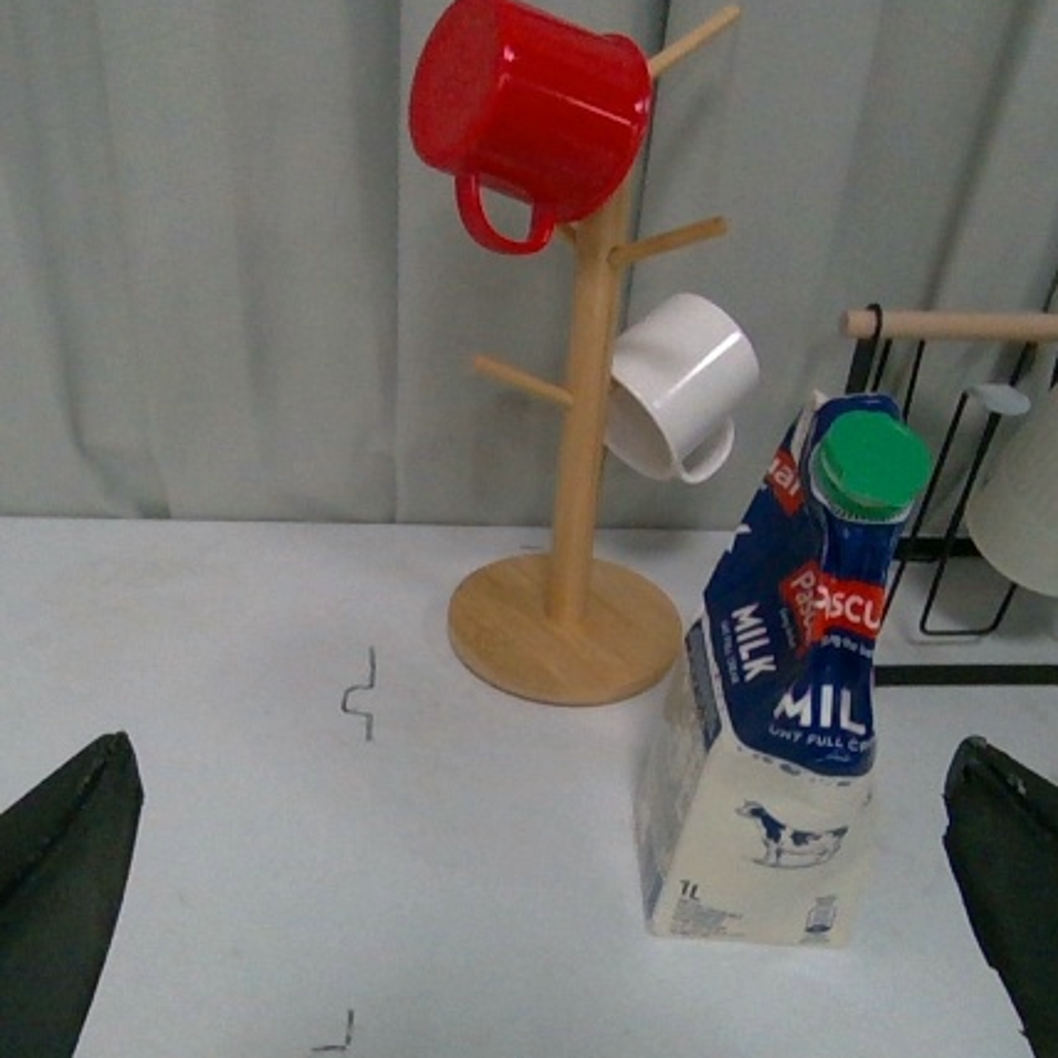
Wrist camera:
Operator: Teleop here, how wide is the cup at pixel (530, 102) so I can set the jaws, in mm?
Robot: 88 mm
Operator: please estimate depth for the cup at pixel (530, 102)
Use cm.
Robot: 34.9 cm
